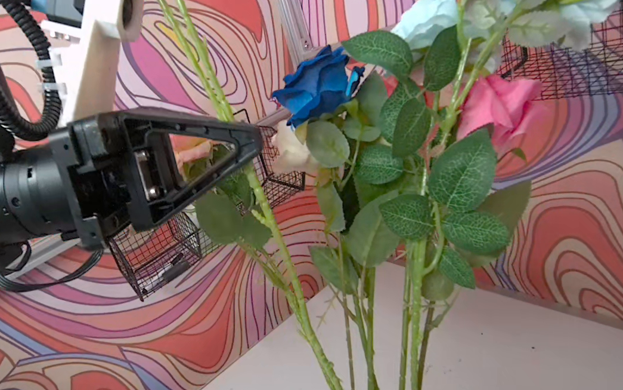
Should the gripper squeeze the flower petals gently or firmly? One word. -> Gently
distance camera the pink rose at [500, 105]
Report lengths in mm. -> 286 millimetres
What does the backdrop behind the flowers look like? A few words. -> Colorful swirly patterned covering
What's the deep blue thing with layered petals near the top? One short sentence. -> It's a blue rose, probably artificial.
